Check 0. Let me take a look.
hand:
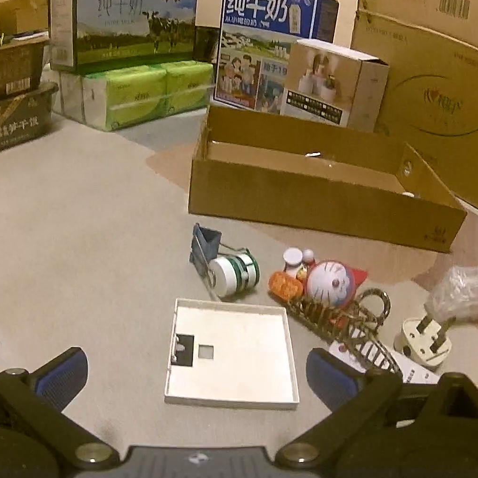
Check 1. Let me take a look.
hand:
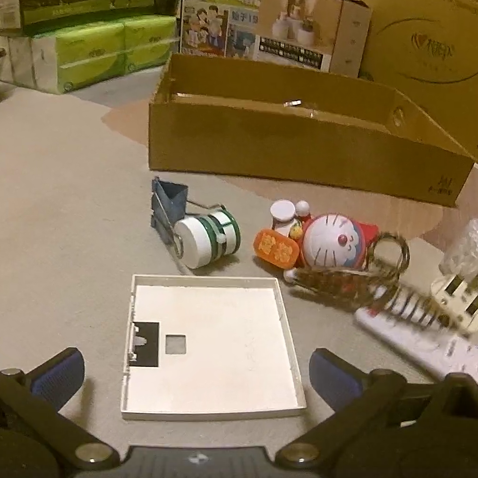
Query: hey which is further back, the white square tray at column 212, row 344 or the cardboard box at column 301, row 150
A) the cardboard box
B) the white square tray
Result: A
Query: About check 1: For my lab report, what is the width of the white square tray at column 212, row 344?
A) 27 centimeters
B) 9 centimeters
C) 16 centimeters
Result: B
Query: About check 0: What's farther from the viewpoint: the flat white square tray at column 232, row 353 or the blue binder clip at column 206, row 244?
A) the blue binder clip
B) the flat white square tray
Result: A
